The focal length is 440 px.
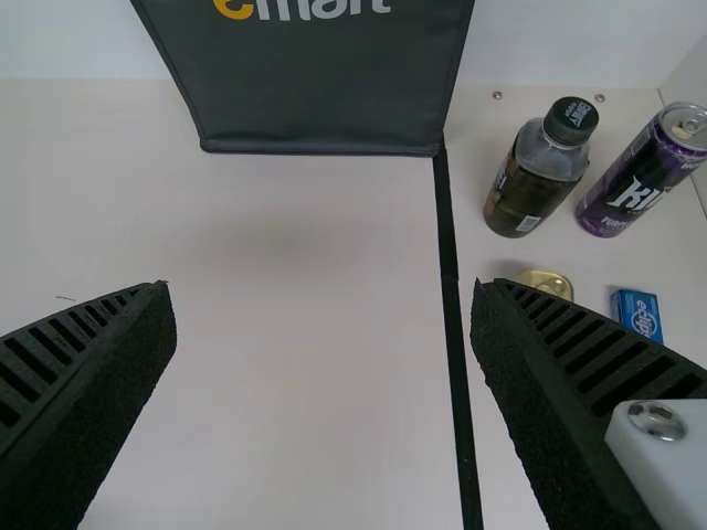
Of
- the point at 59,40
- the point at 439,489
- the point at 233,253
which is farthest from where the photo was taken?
the point at 59,40

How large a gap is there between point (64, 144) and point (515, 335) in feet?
2.08

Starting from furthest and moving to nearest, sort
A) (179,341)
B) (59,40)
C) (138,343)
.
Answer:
(59,40)
(179,341)
(138,343)

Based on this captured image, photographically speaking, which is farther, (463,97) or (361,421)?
(463,97)

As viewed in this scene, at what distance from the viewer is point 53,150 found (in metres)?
0.54

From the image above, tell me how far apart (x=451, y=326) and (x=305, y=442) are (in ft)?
0.61

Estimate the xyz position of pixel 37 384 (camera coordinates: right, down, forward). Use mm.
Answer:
(-54, 21, 73)

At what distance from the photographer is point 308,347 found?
17.44 inches

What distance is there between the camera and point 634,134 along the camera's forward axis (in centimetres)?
56.9

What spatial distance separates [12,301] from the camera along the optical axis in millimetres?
458

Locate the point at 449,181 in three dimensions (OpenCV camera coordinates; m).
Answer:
(0.116, -0.101, 0.531)

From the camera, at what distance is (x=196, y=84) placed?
18.02 inches

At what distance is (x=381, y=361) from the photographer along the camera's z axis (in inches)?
17.25

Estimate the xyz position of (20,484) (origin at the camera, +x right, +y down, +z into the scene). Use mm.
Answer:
(-49, 32, 63)

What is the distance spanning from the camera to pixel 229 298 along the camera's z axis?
0.46m

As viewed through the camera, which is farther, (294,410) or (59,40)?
(59,40)

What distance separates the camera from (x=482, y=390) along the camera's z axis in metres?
0.43

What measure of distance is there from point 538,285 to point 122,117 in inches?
21.80

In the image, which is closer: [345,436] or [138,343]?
[138,343]

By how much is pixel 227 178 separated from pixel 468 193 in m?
0.29

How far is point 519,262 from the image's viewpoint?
486mm

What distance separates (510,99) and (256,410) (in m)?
0.51
